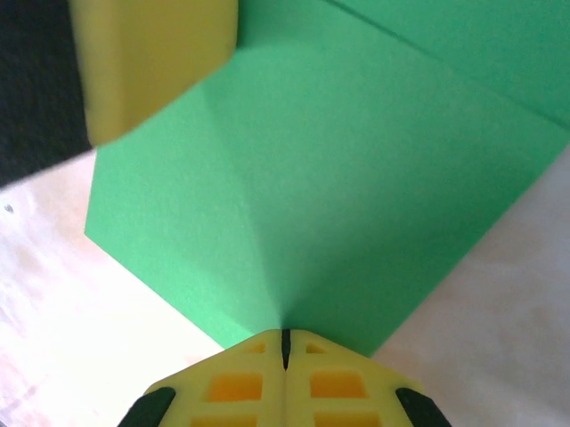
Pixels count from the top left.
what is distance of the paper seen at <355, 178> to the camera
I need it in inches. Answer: Approximately 2.9 in
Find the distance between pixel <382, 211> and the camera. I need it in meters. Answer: Approximately 0.073 m
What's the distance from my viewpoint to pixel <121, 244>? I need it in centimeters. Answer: Approximately 11.2 cm
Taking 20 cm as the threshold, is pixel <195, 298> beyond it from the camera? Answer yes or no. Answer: No
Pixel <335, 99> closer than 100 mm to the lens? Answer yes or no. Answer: Yes
